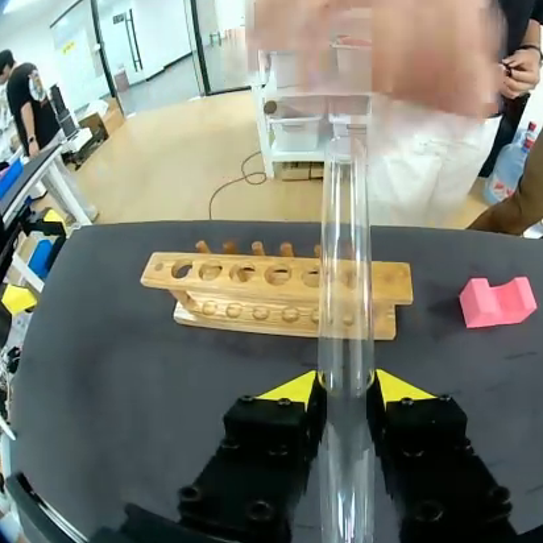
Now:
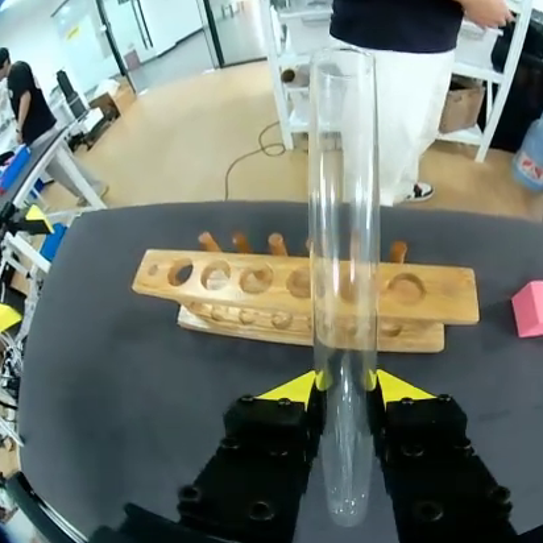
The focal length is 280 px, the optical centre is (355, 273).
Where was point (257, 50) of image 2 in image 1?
[242, 80]
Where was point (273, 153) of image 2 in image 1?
[254, 181]
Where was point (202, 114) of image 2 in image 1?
[187, 140]
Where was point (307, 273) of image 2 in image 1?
[284, 270]
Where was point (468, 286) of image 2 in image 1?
[404, 275]
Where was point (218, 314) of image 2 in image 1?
[208, 310]
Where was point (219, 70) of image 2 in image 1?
[205, 97]
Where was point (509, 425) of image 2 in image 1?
[461, 404]
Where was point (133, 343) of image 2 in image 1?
[132, 337]
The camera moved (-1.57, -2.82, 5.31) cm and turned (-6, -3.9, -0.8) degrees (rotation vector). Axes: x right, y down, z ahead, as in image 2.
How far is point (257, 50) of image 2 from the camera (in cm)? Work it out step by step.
Match in image 1: (242, 80)
Lens distortion: too large to triangulate
Depth ≈ 216.7 cm
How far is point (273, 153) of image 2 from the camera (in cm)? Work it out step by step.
Match in image 1: (254, 181)
Lens distortion: too large to triangulate
Depth ≈ 146.6 cm
